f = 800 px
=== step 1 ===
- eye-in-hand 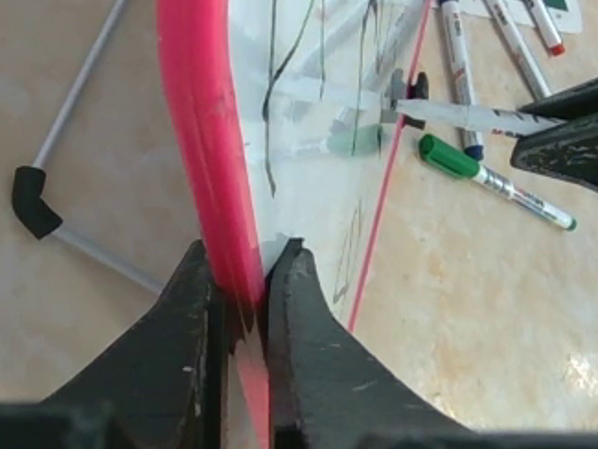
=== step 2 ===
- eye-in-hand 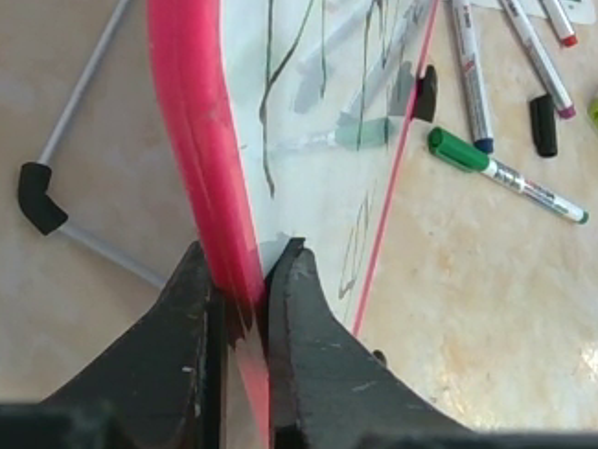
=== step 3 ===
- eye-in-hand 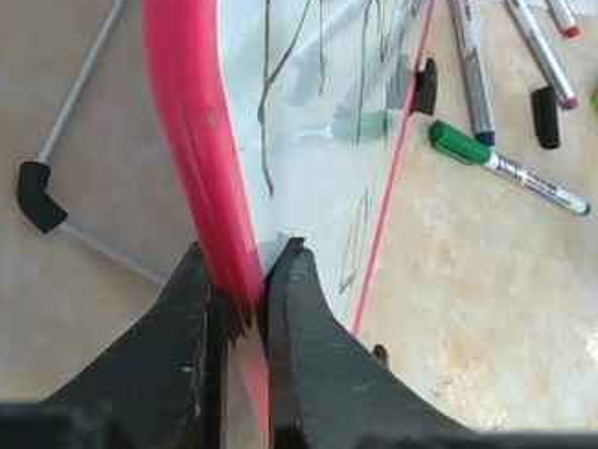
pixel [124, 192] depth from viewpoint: 0.30 metres
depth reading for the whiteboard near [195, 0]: 0.08 metres
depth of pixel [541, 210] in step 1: 0.50 metres
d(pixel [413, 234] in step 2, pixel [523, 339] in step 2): 0.10 metres
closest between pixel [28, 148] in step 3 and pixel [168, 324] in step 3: pixel [168, 324] in step 3
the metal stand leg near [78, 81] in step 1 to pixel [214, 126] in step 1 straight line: 0.22 metres
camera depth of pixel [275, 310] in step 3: 0.12 metres
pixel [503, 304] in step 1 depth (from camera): 0.46 metres
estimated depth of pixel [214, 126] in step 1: 0.10 metres
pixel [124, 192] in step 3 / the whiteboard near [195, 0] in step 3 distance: 0.23 metres
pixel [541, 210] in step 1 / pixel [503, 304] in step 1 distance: 0.08 metres
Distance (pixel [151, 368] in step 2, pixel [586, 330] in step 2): 0.45 metres
